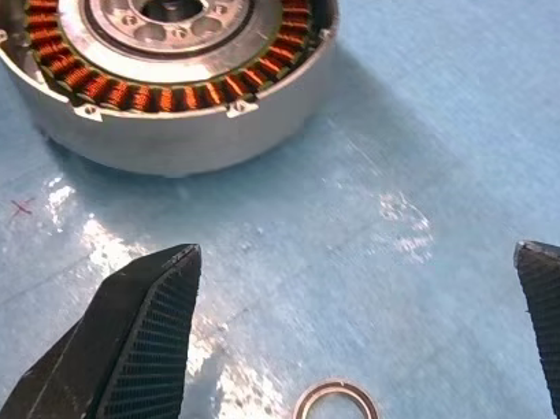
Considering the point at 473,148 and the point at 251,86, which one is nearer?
the point at 251,86

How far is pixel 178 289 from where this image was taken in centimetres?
9.4

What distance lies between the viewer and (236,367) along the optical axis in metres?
0.14

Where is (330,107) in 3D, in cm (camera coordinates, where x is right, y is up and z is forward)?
(1.7, 3.4, 18.0)

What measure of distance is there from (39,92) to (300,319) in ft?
0.29

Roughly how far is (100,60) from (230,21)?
0.122 feet

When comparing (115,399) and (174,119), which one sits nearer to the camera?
(115,399)

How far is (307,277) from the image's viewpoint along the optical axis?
0.15m

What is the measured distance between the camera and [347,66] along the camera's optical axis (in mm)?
190

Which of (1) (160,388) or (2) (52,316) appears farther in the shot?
(2) (52,316)

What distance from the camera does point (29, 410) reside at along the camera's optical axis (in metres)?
0.06

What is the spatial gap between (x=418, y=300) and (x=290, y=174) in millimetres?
53

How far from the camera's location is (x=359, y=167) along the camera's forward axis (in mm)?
170

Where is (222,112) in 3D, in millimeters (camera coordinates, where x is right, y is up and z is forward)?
(-14, 23, 131)

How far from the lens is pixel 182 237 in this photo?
15.5 centimetres

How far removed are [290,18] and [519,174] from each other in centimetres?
8.9

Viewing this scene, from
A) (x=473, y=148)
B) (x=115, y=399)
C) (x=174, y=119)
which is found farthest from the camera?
(x=473, y=148)

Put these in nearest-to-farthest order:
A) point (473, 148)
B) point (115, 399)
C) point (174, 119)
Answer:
point (115, 399) < point (174, 119) < point (473, 148)

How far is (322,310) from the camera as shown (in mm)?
149

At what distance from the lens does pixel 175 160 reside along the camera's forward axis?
5.62 inches

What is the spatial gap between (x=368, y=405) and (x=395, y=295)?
0.103ft

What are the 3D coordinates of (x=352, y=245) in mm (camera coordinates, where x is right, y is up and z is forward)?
(21, -11, 157)

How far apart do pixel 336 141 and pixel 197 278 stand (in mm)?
82
